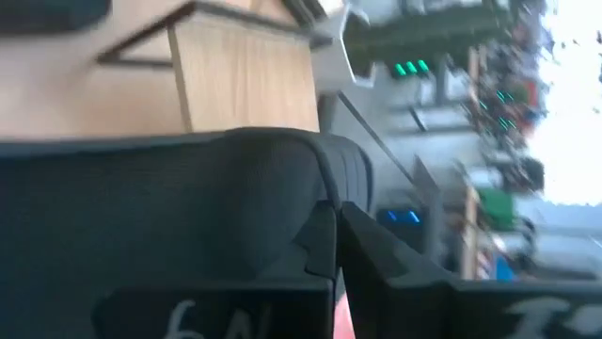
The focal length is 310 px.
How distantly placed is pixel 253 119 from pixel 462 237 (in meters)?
3.132

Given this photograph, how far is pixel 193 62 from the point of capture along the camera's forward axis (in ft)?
0.832

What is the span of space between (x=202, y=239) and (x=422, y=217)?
2.911 meters

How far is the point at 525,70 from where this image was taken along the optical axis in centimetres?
327.8

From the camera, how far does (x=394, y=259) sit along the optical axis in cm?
6.4

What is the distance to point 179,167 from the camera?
140mm

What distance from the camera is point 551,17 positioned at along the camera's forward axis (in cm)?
312.7

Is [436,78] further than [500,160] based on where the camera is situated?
No

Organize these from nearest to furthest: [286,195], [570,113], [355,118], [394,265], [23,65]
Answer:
[394,265]
[286,195]
[23,65]
[355,118]
[570,113]

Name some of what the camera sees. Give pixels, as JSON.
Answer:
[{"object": "dark strap", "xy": [328, 169]}]

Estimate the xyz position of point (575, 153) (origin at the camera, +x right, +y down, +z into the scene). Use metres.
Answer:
(2.927, -0.172, 3.222)

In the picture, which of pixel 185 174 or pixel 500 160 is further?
pixel 500 160

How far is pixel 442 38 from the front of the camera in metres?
0.443

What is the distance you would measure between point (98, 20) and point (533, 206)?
14.204 ft

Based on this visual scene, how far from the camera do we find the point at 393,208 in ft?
9.697

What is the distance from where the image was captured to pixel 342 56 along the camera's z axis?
49.8 cm

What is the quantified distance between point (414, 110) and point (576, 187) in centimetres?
191.7

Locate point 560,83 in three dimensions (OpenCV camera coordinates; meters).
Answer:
(2.720, -0.899, 3.167)
